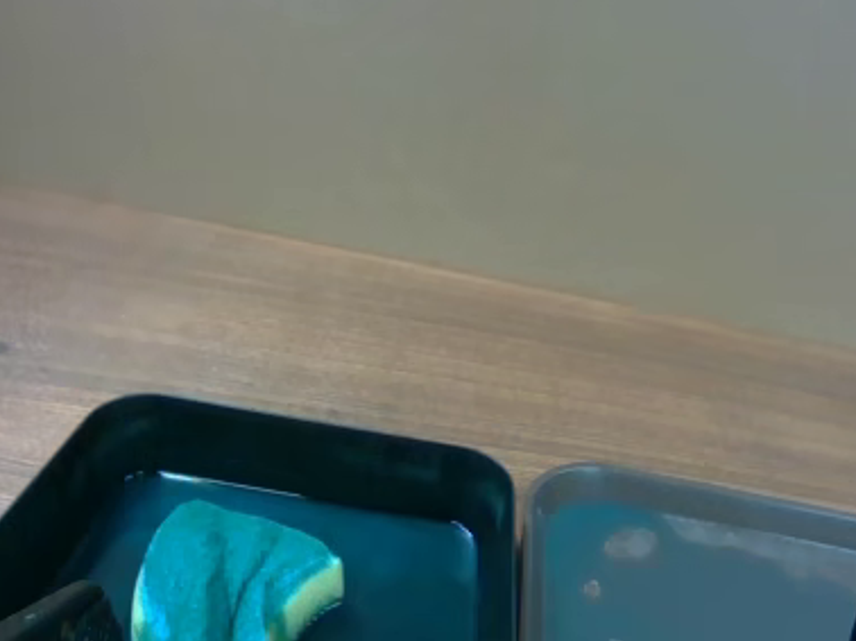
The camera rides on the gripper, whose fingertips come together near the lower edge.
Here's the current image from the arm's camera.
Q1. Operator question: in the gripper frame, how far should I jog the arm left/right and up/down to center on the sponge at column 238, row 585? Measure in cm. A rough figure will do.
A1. It's 9 cm left and 12 cm down in the gripper's frame.

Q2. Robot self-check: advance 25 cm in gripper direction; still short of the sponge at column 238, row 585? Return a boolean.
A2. false

